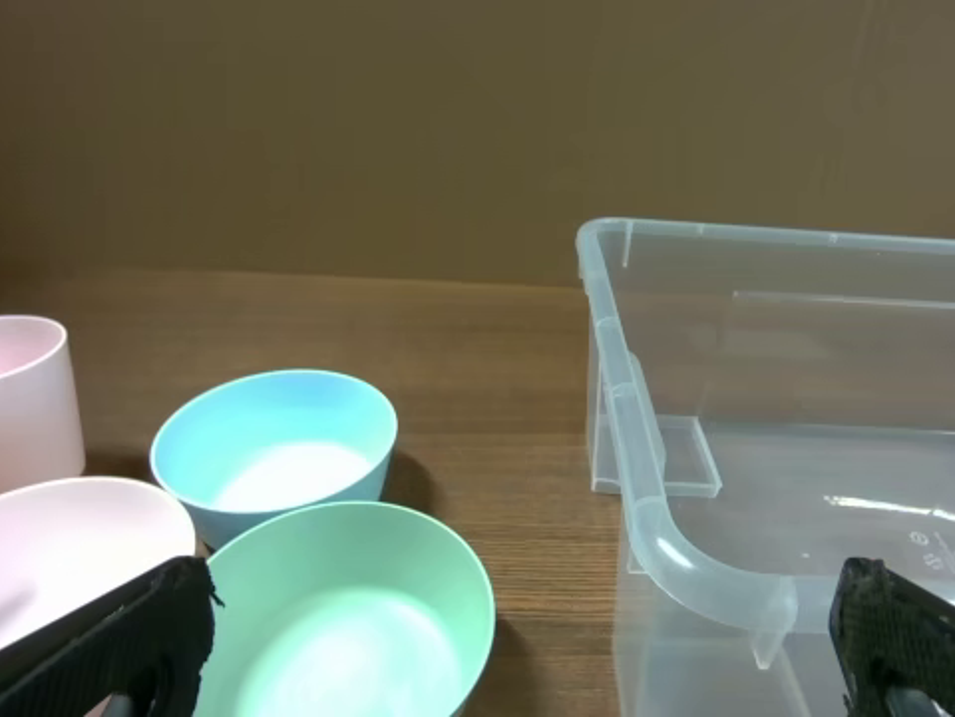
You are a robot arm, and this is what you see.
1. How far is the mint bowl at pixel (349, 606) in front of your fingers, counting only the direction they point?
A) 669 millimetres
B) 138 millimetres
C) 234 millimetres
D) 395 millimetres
B
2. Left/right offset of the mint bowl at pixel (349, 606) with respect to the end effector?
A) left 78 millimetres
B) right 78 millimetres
A
